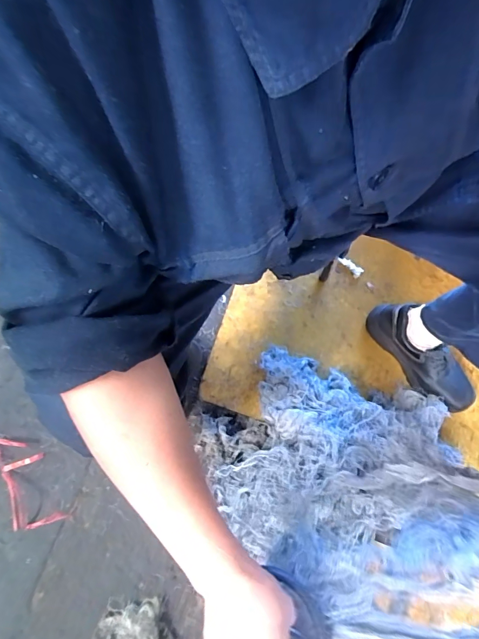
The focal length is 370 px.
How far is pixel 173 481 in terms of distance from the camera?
278 millimetres

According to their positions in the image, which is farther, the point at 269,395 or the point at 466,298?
the point at 269,395

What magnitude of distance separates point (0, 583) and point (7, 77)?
90.7cm

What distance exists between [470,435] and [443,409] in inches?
4.93

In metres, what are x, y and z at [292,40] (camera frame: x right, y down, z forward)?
(0.022, -0.119, 0.163)

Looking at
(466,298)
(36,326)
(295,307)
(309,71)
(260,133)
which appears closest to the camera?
(309,71)

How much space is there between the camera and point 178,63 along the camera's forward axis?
0.559 feet

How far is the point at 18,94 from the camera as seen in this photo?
0.509 feet

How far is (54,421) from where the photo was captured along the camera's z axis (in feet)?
1.073

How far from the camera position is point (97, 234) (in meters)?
0.205

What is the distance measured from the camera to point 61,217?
0.627 feet

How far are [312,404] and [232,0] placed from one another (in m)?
0.668

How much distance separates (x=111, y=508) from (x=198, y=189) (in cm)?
73.4

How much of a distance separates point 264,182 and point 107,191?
9.1 cm

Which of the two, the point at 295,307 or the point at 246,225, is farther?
the point at 295,307

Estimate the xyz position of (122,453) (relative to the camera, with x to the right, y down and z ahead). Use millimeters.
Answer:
(-87, 99, 269)

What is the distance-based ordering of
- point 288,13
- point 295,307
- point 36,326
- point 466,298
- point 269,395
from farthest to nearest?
point 295,307
point 269,395
point 466,298
point 36,326
point 288,13

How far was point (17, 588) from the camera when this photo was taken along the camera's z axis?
2.283 ft

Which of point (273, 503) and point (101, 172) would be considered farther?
point (273, 503)

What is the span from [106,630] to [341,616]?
55.9 cm

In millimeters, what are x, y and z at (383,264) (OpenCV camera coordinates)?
(331, -128, 902)

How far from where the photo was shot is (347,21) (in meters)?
0.157

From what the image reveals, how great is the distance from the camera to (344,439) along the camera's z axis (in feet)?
2.221
